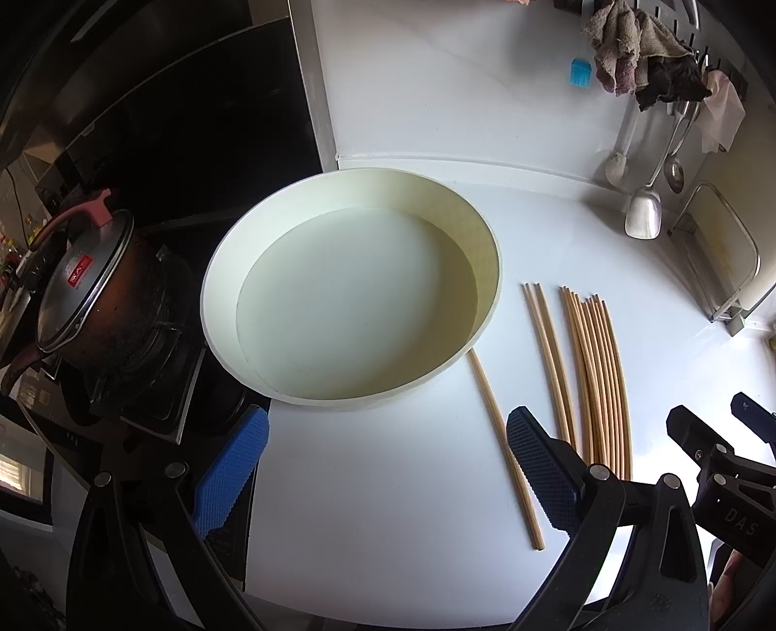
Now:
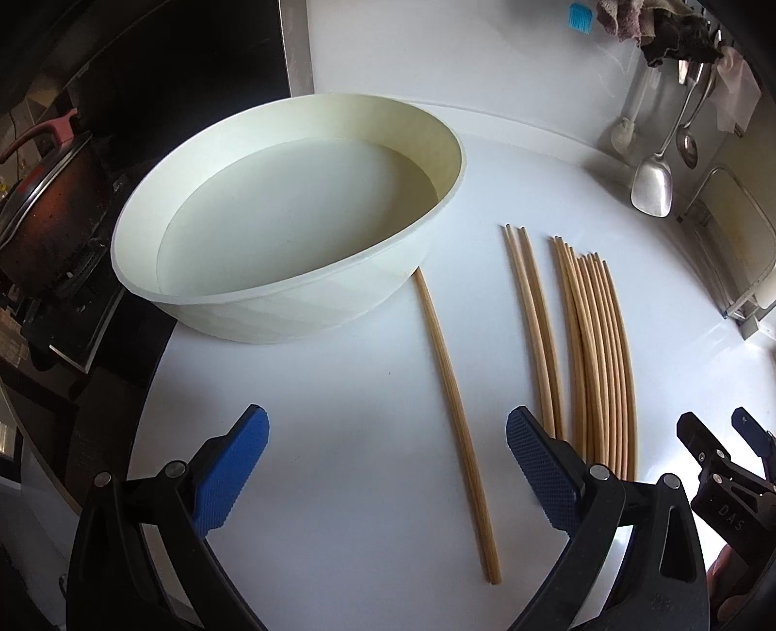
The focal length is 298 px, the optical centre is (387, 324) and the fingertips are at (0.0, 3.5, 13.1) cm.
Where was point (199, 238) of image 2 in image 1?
[277, 317]
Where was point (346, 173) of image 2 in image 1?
[392, 249]
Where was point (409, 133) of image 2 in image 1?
[440, 209]
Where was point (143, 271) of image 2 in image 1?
[232, 351]
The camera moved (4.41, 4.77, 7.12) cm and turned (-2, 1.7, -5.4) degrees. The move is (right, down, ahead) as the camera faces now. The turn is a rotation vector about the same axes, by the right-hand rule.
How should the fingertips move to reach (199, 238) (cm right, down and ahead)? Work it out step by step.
Match in image 1: (277, 317)
Lens distortion: too large to triangulate
Depth ≈ 21.2 cm
Right of the camera ≈ -16.2 cm
Down from the camera ≈ -7.4 cm
From the fingertips = (right, down, depth) − fingertips = (-16.2, -7.4, 21.2) − (0.0, 3.5, 13.1) = (-16.2, -10.9, 8.1) cm
Would closing now pinch that exact spot? no
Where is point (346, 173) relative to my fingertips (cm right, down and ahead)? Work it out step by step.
Match in image 1: (392, 249)
Lens distortion: too large to triangulate
Depth ≈ 25.2 cm
Right of the camera ≈ -3.9 cm
Down from the camera ≈ -14.2 cm
From the fingertips = (right, down, depth) − fingertips = (-3.9, -14.2, 25.2) − (0.0, 3.5, 13.1) = (-3.9, -17.7, 12.1) cm
Would closing now pinch that exact spot? no
